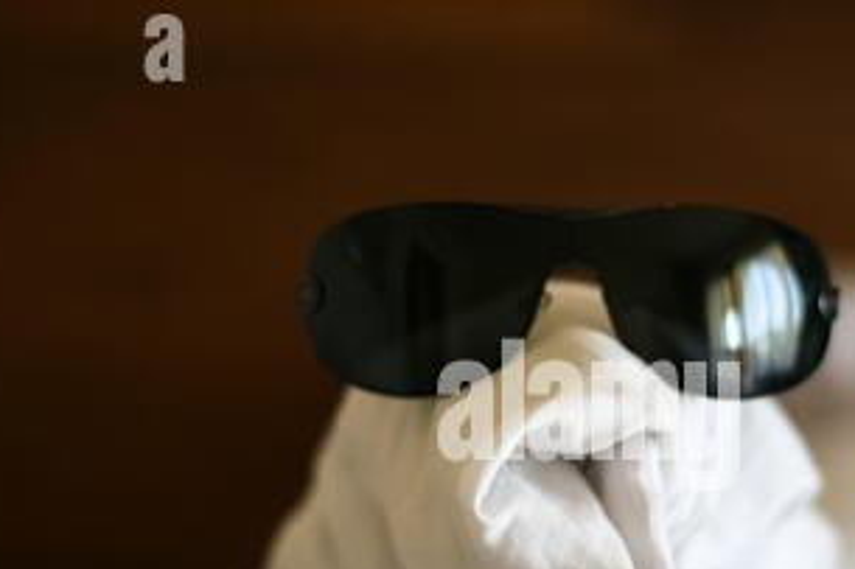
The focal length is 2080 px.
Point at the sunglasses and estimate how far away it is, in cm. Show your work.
Pixel: (508, 259)
Edges: (301, 287), (833, 298)
Apparent size = √((833 - 301)² + (298 - 287)²) = 532 px
Real size ≈ 14.6 cm
Depth = focal length · real size / apparent size = 2080 · 14.6 / 532 = 57.1 cm
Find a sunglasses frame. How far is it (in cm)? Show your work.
Pixel: (545, 264)
Edges: (304, 281), (831, 281)
Apparent size = 831 - 304 = 527 px
Real size ≈ 14.5 cm
Depth = focal length · real size / apparent size = 2080 · 14.5 / 527 = 57.2 cm
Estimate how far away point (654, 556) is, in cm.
52.8
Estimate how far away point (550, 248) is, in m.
0.572
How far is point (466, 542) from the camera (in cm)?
51.9
